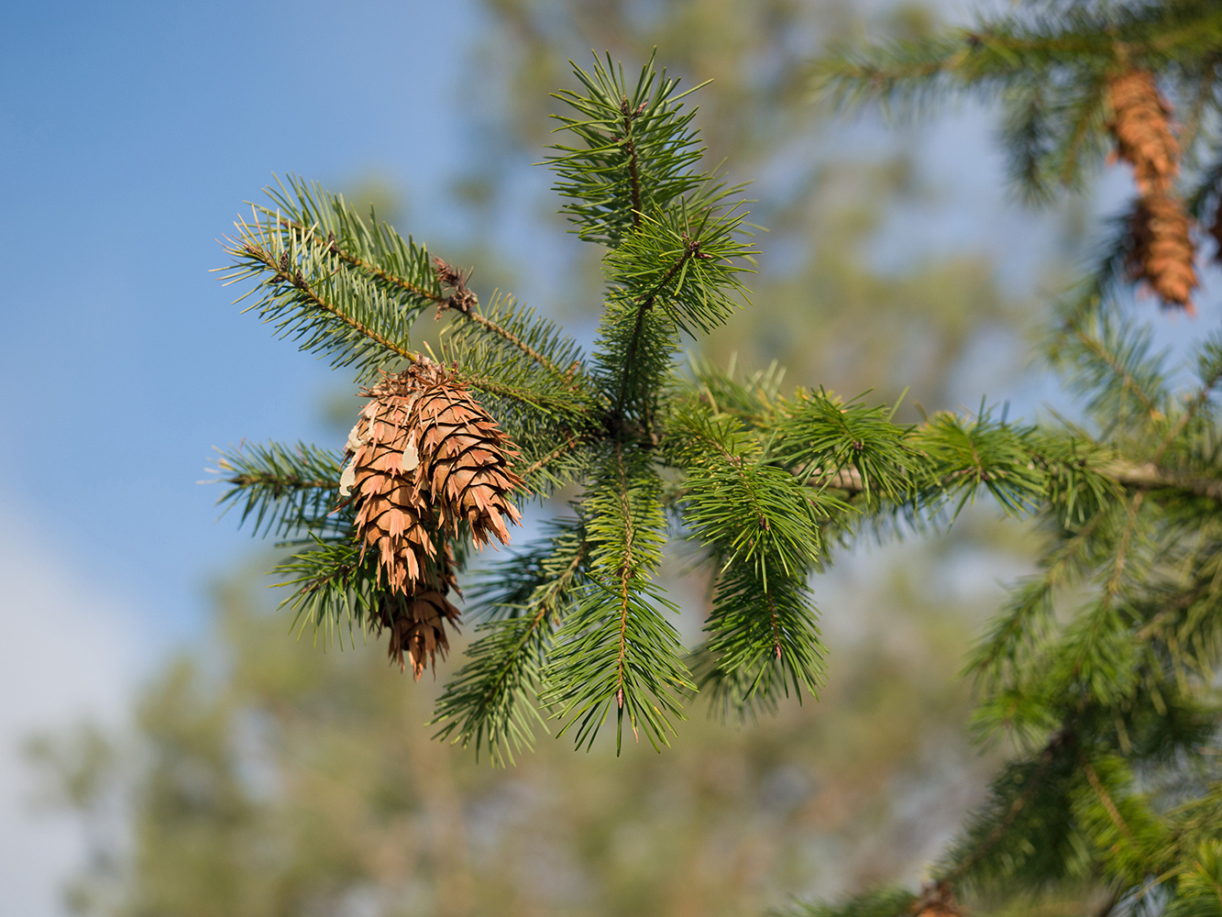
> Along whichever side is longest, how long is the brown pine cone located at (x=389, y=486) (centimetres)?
6.3 cm
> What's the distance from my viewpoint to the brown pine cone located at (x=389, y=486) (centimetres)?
34.0 cm
